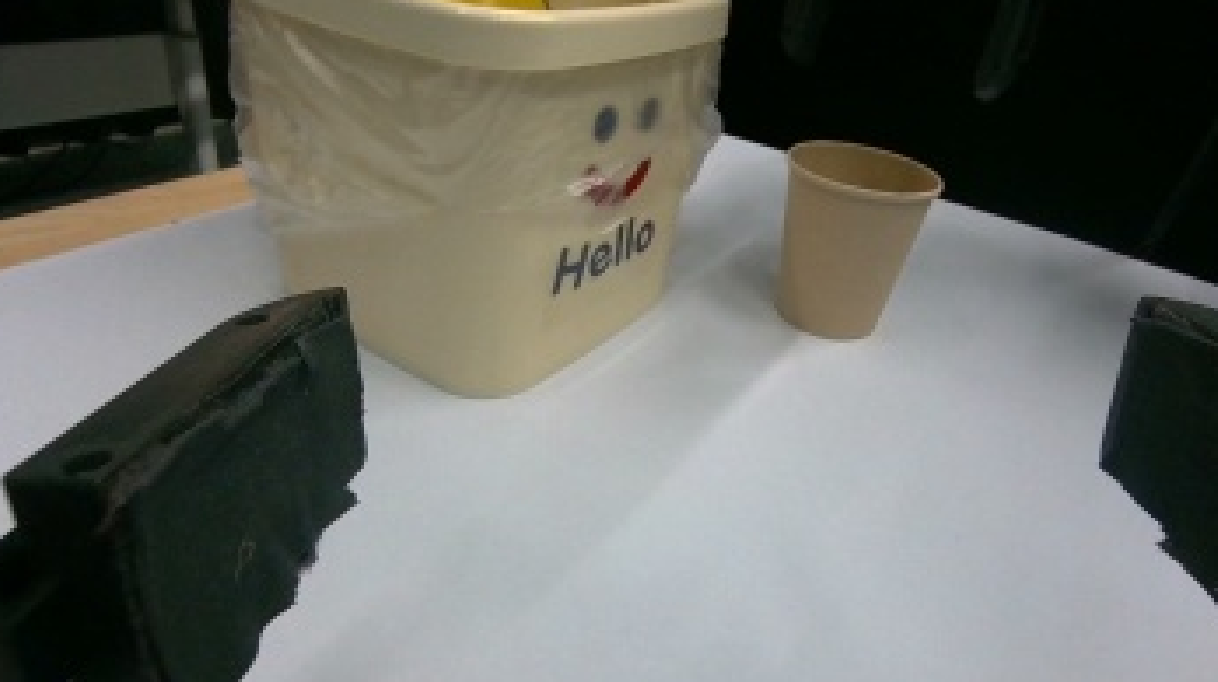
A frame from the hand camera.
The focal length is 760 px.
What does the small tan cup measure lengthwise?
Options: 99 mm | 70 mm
99 mm
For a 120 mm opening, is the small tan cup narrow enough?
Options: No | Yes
Yes
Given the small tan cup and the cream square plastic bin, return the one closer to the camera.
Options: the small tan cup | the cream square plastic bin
the cream square plastic bin
